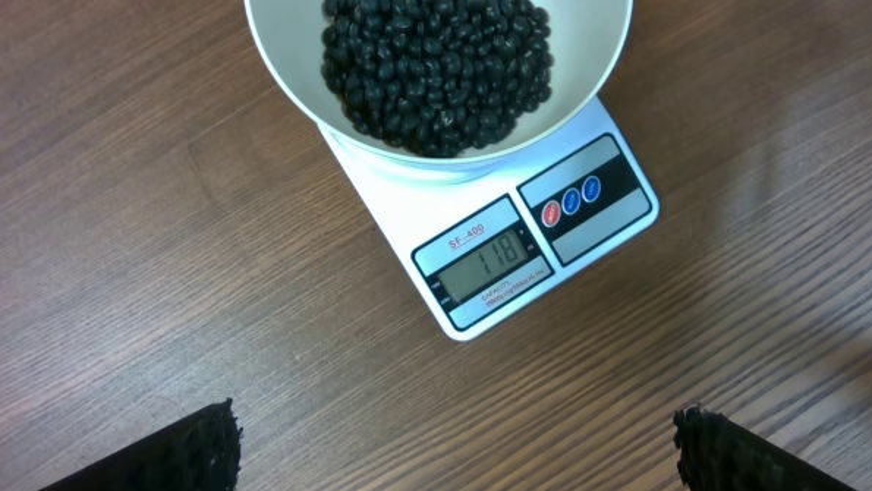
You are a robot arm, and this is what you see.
**Could you work out how far sideways the hand has to go to line up with the white bowl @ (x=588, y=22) in centimetres?**
right: 6.0

**Estimate the vertical offset, in the gripper's frame, from the end-effector axis to the white bowl. (in centimetres)**
up: 7.7

**Check: the scale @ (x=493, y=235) lies to the left of the end effector?**
Nope.

